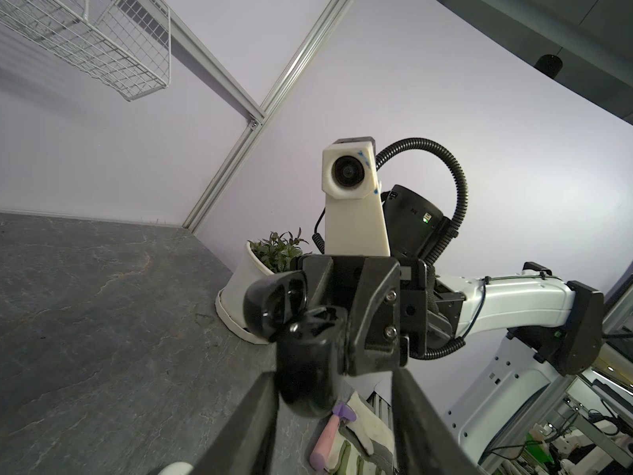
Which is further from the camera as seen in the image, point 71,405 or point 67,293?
point 67,293

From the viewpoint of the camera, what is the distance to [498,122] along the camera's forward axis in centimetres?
68.5

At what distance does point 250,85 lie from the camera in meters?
0.71

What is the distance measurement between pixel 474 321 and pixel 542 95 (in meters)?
0.70

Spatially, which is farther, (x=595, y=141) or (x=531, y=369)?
(x=595, y=141)

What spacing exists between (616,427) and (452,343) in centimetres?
74.2

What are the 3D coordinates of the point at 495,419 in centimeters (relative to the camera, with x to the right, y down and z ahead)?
(26.7, 25.3, 38.5)

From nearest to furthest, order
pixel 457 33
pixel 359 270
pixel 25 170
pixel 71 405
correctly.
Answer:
pixel 359 270 → pixel 71 405 → pixel 25 170 → pixel 457 33

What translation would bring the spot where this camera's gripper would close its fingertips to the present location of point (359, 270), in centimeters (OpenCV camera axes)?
(2.5, -2.9, 8.5)

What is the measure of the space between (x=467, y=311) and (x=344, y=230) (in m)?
0.20

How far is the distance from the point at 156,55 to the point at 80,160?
226 millimetres

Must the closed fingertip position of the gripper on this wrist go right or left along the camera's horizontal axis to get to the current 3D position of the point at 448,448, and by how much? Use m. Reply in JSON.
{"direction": "right", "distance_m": 0.026}

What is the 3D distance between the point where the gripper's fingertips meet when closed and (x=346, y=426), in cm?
52.3

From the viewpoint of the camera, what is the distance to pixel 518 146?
26.50 inches

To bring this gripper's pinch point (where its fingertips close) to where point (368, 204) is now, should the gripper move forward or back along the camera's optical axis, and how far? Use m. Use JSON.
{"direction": "forward", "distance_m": 0.083}

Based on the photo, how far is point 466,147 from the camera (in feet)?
2.31

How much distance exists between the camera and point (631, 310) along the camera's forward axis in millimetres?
585

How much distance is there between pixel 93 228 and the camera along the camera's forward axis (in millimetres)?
538

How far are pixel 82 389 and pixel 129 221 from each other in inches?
17.77

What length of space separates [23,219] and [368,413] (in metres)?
0.73

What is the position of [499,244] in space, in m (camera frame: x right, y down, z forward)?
(0.487, 0.018, 0.680)

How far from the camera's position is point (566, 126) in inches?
25.51

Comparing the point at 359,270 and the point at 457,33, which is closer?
the point at 359,270

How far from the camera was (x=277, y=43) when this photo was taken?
0.70m

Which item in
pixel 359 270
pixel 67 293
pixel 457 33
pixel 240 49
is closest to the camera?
pixel 359 270

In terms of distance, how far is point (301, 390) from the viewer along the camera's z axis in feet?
0.27

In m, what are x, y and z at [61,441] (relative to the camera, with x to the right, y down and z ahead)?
(-0.237, 0.178, 0.263)
